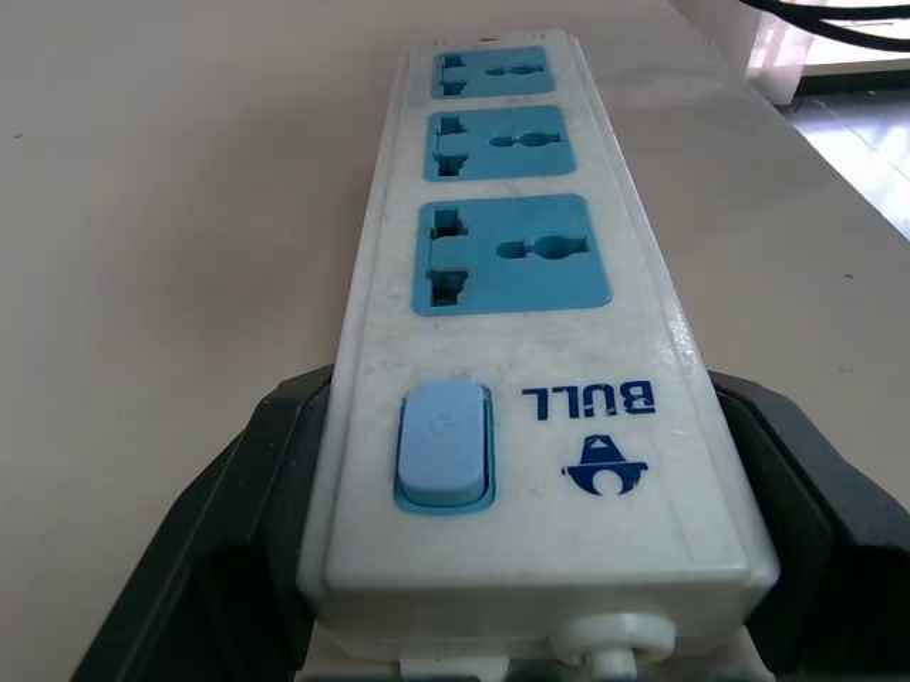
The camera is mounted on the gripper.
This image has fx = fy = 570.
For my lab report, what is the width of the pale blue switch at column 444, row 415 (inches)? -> Around 0.4 in across.
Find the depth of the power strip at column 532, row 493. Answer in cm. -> 6.7 cm.
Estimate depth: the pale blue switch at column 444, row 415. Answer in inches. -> That's 2.8 in.
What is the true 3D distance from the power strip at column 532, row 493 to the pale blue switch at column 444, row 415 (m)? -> ~0.014 m
